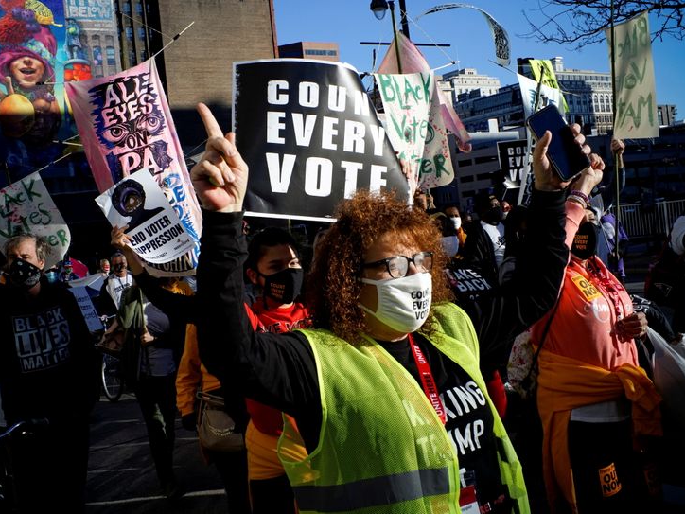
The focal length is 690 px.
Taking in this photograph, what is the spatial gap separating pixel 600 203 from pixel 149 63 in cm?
415

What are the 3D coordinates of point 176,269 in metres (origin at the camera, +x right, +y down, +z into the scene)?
(-1.18, 0.09, 4.88)

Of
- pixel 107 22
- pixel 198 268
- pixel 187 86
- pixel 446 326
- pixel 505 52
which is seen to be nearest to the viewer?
pixel 198 268

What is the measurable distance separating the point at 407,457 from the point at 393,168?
94.7 inches

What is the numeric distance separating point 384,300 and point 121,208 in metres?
3.18

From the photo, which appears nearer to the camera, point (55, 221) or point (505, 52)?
point (55, 221)

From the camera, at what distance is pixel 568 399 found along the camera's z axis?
3.59m

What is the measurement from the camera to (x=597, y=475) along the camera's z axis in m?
3.45

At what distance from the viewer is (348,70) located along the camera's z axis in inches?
159

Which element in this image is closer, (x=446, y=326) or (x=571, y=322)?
(x=446, y=326)

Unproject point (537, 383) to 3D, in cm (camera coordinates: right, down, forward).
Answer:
(109, 71, 384)

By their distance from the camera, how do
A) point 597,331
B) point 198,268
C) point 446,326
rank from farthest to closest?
point 597,331 → point 446,326 → point 198,268

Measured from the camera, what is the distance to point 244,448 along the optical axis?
401 cm

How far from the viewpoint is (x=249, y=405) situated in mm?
3006

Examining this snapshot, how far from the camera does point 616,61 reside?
5421 mm

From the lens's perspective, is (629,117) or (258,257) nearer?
(258,257)

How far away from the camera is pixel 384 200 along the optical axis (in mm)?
2425

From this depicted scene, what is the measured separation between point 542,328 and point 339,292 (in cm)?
190

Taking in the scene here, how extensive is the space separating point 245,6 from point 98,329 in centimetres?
5795

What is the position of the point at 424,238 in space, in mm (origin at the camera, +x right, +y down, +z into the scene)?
(285, -66, 2388)

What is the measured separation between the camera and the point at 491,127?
257ft

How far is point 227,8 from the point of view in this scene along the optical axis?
62.9 m

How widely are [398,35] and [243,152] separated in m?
6.80
